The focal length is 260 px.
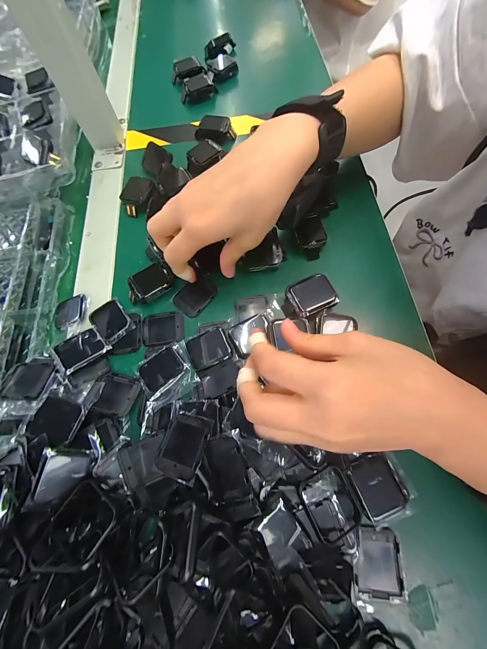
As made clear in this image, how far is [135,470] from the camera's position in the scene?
197mm

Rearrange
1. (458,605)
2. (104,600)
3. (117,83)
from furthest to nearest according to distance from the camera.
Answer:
1. (117,83)
2. (458,605)
3. (104,600)

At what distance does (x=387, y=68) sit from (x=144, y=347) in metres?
0.332

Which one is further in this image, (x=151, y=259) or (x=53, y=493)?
(x=151, y=259)

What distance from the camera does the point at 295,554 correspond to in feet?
0.560

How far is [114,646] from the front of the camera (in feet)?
0.524

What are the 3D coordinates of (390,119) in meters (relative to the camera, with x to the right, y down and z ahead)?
(0.140, -0.195, 0.247)

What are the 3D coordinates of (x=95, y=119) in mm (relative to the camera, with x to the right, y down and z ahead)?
(-179, -248, 315)

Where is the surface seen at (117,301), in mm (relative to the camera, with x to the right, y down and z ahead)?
(-128, -23, 264)

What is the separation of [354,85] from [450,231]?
0.540ft

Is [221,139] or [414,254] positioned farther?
[221,139]

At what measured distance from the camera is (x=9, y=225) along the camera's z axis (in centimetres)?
29.2

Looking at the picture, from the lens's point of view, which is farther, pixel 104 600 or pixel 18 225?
pixel 18 225

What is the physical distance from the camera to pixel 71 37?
0.847 ft

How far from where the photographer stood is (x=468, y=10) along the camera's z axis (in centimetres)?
18.5

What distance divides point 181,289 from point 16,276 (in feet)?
0.559

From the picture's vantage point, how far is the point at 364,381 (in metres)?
0.135

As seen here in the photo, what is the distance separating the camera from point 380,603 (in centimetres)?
17.4

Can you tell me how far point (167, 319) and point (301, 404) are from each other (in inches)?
6.49

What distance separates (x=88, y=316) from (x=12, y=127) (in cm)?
28.1

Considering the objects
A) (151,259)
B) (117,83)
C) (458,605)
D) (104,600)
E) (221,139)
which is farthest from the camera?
(117,83)

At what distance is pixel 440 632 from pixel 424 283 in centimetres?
28.9

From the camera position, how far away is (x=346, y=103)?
236mm
